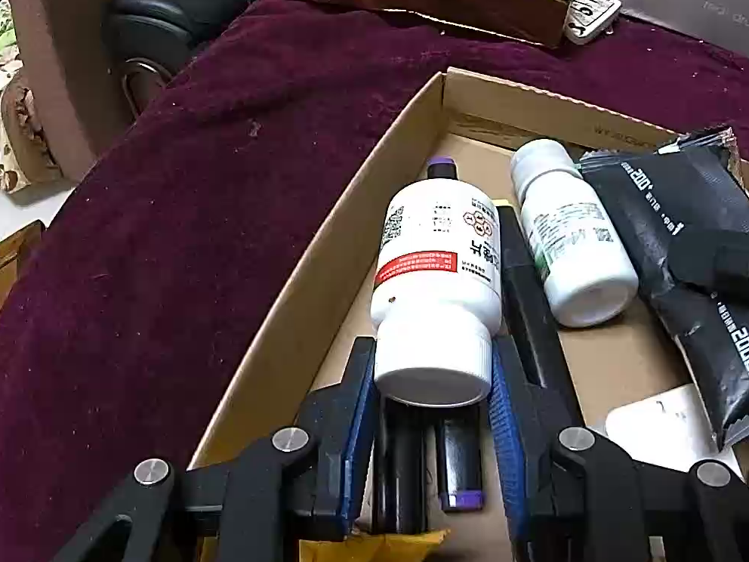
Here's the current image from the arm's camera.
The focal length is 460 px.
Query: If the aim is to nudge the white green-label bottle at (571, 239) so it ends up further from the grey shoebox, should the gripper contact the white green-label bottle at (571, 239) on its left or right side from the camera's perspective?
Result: Right
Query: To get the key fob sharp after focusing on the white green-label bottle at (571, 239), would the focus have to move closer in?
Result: No
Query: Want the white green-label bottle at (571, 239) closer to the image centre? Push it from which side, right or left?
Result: Right
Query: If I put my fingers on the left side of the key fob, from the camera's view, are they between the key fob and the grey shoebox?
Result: No
